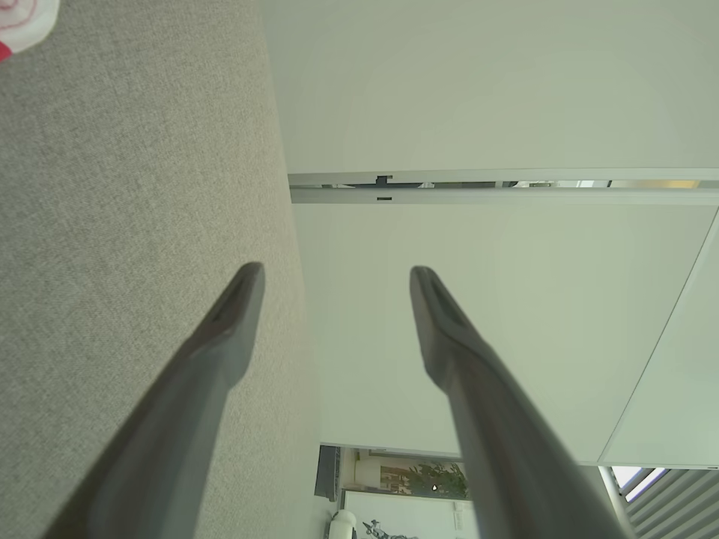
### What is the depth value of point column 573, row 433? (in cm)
129 cm

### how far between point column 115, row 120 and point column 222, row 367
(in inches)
6 in

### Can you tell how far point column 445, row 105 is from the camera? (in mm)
742 mm

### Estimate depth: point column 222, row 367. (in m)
0.07 m

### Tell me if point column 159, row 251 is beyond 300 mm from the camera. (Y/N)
N

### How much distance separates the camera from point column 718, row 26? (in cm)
63 cm

